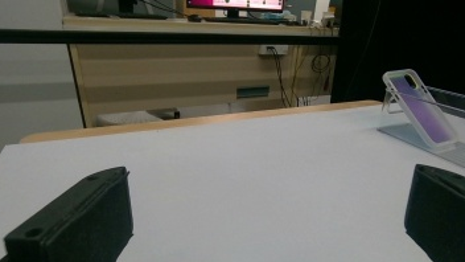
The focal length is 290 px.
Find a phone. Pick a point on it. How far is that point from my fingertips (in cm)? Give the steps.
Where the fingertips would meet: pixel (262, 177), depth: about 11.4 cm
Phone: pixel (411, 95), depth: about 45.2 cm
Forward = object depth - fingertip depth = 45.2 - 11.4 = 33.8 cm
Right of the fingertips: about 26.6 cm
Down from the fingertips: about -10.7 cm
Distance = sqrt(forward^2 + right^2 + down^2) = sqrt(33.8^2 + 26.6^2 + (-10.7)^2) = 44.3 cm
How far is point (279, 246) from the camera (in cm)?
23.7
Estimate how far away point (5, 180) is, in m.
0.305
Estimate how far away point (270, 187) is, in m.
0.319
